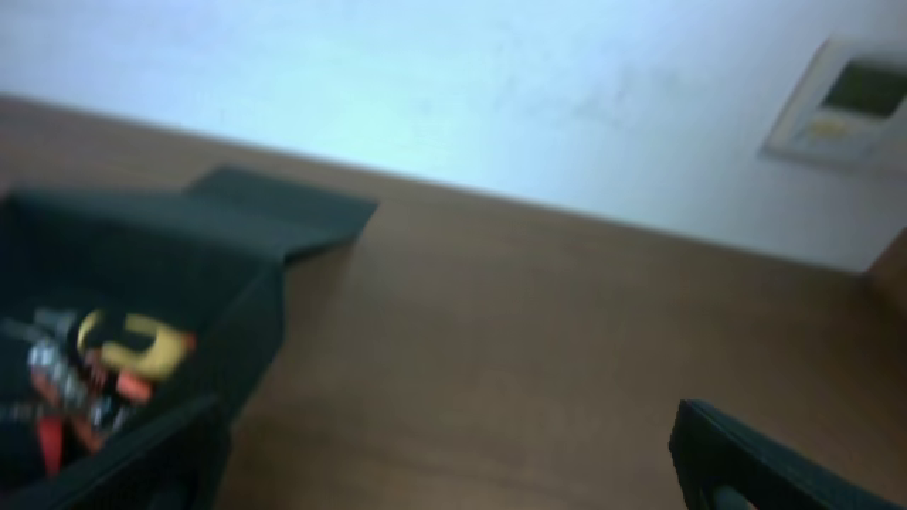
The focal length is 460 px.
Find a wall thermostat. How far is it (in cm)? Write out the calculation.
Pixel: (842, 121)
Endpoints: (835, 165), (850, 41)
Span in pixels = √((850 − 835)² + (165 − 41)²) = 125 px
Actual span ≈ 14.0 cm
Distance from the camera = focal length × actual span ÷ span in pixels = 460 × 14.0 ÷ 125 = 51.5 cm
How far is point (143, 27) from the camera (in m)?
0.551
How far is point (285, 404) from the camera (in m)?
0.312
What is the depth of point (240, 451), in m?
0.280
